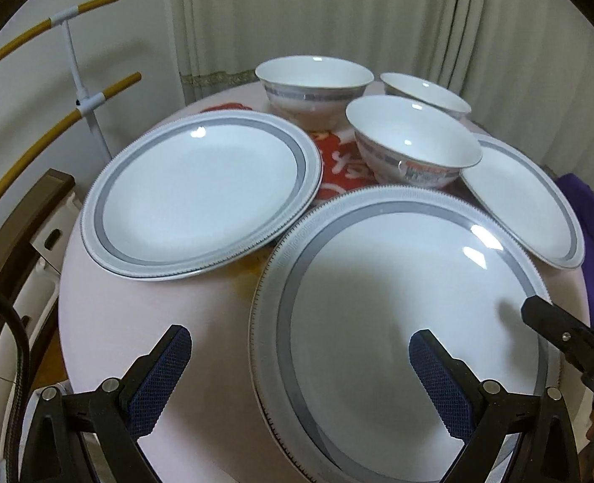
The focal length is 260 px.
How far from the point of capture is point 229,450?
0.364ft

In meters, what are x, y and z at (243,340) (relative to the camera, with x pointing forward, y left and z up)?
(0.153, 0.033, -0.060)

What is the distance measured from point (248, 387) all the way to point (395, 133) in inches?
11.43

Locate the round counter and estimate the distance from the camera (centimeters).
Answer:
(138,306), 16.0 centimeters

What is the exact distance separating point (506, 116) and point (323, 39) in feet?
2.531

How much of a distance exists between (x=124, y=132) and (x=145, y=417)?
4.287ft

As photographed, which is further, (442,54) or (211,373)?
(442,54)

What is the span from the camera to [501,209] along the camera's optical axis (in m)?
0.256

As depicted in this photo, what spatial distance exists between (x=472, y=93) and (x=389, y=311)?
40.28 inches

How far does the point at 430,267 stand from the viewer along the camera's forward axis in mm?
183

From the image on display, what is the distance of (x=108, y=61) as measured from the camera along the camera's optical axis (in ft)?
2.492

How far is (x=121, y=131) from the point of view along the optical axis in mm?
950

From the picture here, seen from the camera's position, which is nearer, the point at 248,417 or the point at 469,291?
the point at 248,417

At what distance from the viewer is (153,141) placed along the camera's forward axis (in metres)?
0.231

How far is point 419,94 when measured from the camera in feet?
1.073

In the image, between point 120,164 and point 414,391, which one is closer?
point 414,391

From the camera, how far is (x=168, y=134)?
0.791 ft

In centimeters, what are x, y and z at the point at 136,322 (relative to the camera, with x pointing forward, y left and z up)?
(15.3, 11.0, -5.4)
